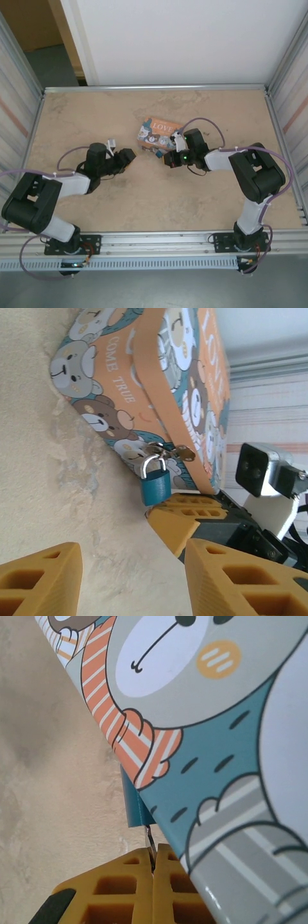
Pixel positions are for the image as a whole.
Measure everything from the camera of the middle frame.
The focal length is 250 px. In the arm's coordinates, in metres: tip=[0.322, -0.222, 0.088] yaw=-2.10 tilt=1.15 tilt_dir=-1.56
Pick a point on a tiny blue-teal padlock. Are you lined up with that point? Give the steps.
Tiny blue-teal padlock: at (155, 487)
Where the gripper would land if it went straight down: (5, 531)
Offset right in the picture ≈ 0.098 m
Offset up in the picture ≈ 0.018 m
Picture right, in the arm's axes = (cos(yaw), sin(yaw)) = (cos(-2.10), sin(-2.10)) = (-0.505, -0.863)
Picture up, in the arm's axes = (-sin(yaw), cos(yaw)) = (0.863, -0.505)
Move = offset right · picture right + offset up · picture up = 0.098 · (-0.505, -0.863) + 0.018 · (0.863, -0.505) = (-0.034, -0.094) m
Goal = tip + move = (0.322, -0.222) + (-0.034, -0.094) = (0.288, -0.316) m
Distance to move = √((-0.034)² + (-0.094)²) = 0.100 m
Lined up (within 0.02 m)? 0.100 ≥ 0.02, so no
